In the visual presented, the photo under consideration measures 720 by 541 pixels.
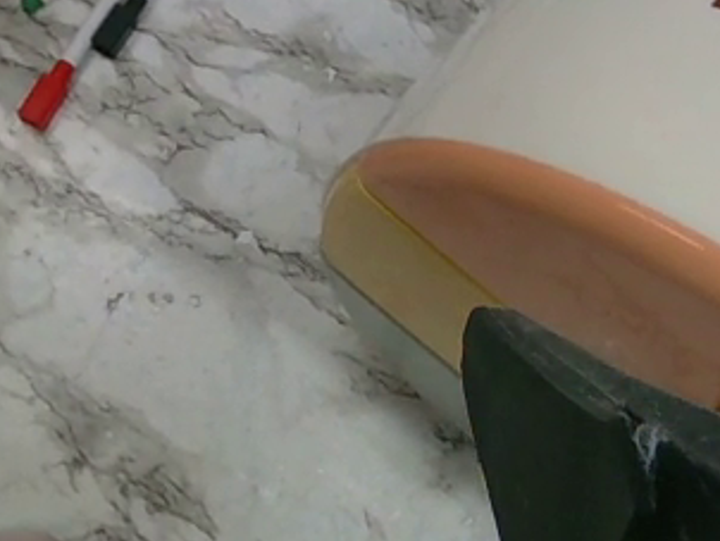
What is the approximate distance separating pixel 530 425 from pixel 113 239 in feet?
1.066

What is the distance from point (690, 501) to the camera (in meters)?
0.086

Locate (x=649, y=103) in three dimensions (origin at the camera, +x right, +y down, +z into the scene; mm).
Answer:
(60, -35, 203)

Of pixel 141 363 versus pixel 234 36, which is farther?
pixel 234 36

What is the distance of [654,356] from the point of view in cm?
22.8

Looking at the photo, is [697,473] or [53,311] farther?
[53,311]

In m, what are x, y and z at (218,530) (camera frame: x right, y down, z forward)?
(-0.061, 0.110, 0.400)

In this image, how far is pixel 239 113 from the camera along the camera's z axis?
439 millimetres

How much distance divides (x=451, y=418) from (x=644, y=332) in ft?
0.640

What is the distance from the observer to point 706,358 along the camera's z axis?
0.214m

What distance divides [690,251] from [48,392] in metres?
0.296

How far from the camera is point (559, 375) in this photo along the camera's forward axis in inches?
4.56

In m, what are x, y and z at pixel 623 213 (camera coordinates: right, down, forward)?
(0.051, -0.012, 0.194)

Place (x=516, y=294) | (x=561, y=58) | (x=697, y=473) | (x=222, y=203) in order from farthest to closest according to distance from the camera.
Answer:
(x=222, y=203), (x=516, y=294), (x=561, y=58), (x=697, y=473)

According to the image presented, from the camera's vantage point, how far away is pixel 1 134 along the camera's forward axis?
1.380 ft

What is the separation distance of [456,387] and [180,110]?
188 mm

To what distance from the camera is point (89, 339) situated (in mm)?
408

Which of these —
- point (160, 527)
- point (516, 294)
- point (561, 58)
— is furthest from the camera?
point (160, 527)

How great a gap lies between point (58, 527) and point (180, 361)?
0.087 m

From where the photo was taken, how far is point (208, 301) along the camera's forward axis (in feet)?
1.375

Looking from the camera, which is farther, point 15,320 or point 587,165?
point 15,320

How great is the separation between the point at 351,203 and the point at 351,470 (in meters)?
0.177

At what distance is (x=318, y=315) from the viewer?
425 millimetres
